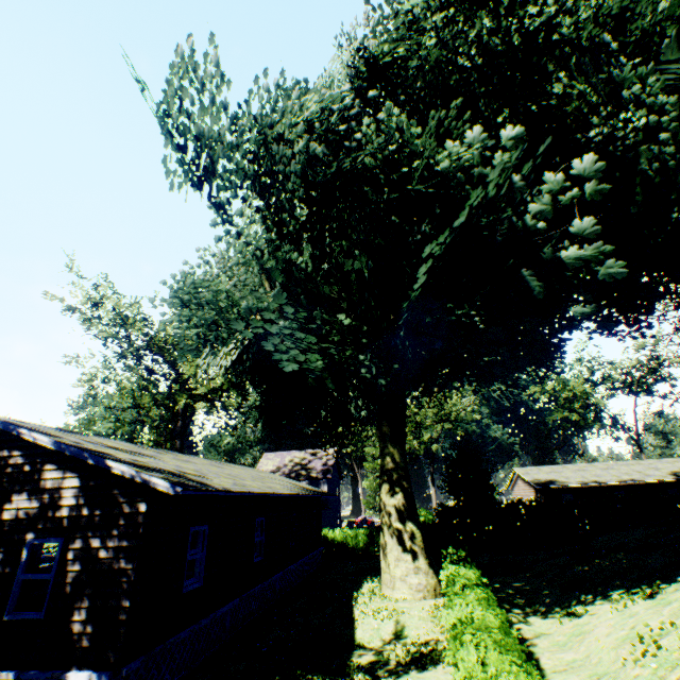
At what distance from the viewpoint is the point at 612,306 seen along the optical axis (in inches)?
789

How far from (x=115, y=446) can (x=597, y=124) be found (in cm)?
1959

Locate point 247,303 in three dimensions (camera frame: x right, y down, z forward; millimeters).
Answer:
(-4008, -1580, 14656)

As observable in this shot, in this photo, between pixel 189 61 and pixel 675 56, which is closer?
pixel 189 61

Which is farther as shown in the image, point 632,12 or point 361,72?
point 632,12

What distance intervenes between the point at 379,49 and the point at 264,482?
1702cm

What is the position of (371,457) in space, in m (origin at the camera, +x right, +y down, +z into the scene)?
(7.21, 27.00, 78.19)

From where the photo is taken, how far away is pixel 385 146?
949 cm

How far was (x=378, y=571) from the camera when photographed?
69.5 feet

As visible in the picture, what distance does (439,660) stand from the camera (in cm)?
914

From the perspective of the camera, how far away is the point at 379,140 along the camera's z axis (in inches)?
341

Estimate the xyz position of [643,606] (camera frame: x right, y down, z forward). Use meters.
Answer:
(7.85, 6.89, 8.80)

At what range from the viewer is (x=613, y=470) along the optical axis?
37.9 m

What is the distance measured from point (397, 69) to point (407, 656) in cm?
1686

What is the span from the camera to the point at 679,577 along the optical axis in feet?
32.5

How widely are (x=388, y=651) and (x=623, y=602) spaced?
6.71 m

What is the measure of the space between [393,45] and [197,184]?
717 centimetres

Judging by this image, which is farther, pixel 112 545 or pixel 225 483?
pixel 225 483

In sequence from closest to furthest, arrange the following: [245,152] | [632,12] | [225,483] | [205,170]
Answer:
1. [245,152]
2. [205,170]
3. [225,483]
4. [632,12]

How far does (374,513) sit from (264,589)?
216ft

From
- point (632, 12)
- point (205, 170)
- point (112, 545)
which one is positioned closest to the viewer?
point (112, 545)

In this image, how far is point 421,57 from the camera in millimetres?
10031

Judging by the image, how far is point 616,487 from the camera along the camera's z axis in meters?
35.4
